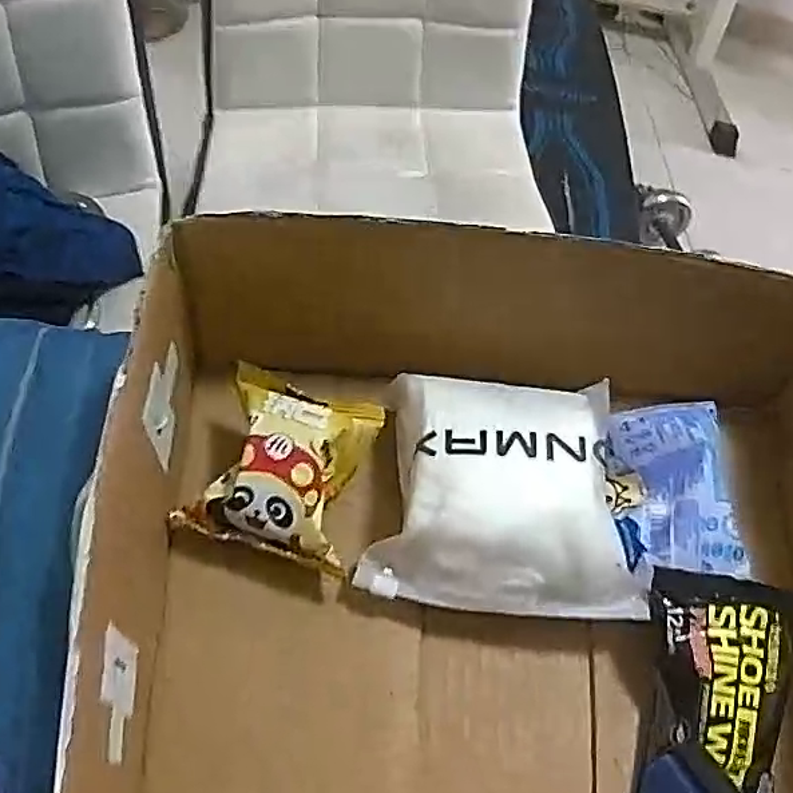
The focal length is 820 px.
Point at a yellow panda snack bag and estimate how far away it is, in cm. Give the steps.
Pixel: (280, 488)
Endpoints: (263, 548), (313, 398)
Apparent size = √((313 - 263)² + (548 - 398)²) = 158 px
Physical size ≈ 6.8 cm
Distance from the camera = focal length × physical size / apparent size = 820 × 6.8 / 158 = 35.3 cm
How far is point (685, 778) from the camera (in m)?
0.10
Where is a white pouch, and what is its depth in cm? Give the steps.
Pixel: (507, 495)
Endpoints: (498, 612), (511, 385)
Apparent size = √((511 - 498)² + (612 - 385)²) = 227 px
Physical size ≈ 10.1 cm
Distance from the camera = focal length × physical size / apparent size = 820 × 10.1 / 227 = 36.5 cm
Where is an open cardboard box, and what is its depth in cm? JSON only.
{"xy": [99, 622], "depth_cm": 27.8}
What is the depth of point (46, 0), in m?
0.68
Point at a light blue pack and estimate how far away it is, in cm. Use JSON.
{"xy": [681, 495], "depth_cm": 35.2}
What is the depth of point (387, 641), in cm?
36.5
